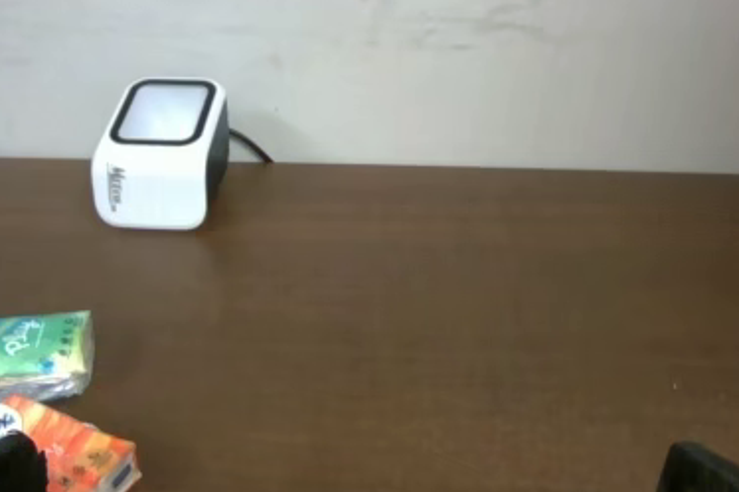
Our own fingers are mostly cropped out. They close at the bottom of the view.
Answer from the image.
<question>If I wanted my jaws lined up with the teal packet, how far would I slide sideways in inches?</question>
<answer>left by 6.7</answer>
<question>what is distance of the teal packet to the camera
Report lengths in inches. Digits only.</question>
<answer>13.1</answer>
